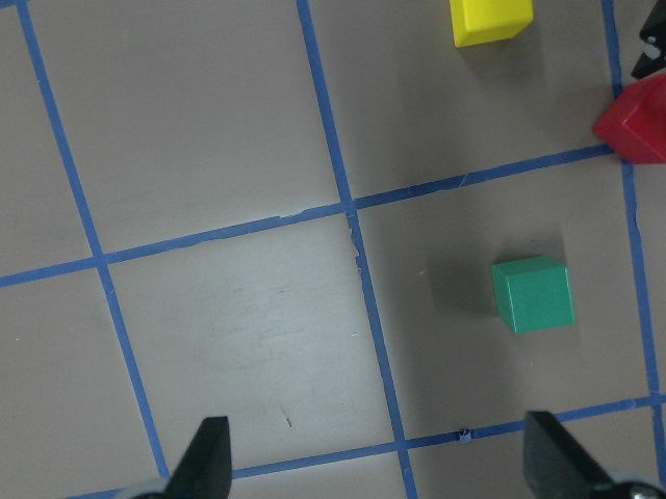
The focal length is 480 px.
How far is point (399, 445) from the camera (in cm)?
46.8
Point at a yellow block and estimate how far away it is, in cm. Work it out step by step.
Pixel: (482, 21)
Endpoints: (453, 23), (530, 23)
Apparent size = 530 - 453 = 77 px
True size ≈ 5.6 cm
Depth = focal length · true size / apparent size = 480 · 5.6 / 77 = 34.9 cm
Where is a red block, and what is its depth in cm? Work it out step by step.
Pixel: (632, 127)
Endpoints: (629, 86), (629, 160)
Apparent size = 160 - 86 = 74 px
True size ≈ 5.9 cm
Depth = focal length · true size / apparent size = 480 · 5.9 / 74 = 38.3 cm
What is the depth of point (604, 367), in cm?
44.4
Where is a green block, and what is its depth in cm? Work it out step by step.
Pixel: (533, 288)
Endpoints: (497, 300), (569, 288)
Apparent size = √((569 - 497)² + (300 - 288)²) = 73 px
True size ≈ 5.9 cm
Depth = focal length · true size / apparent size = 480 · 5.9 / 73 = 38.8 cm
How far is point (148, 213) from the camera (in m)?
0.441
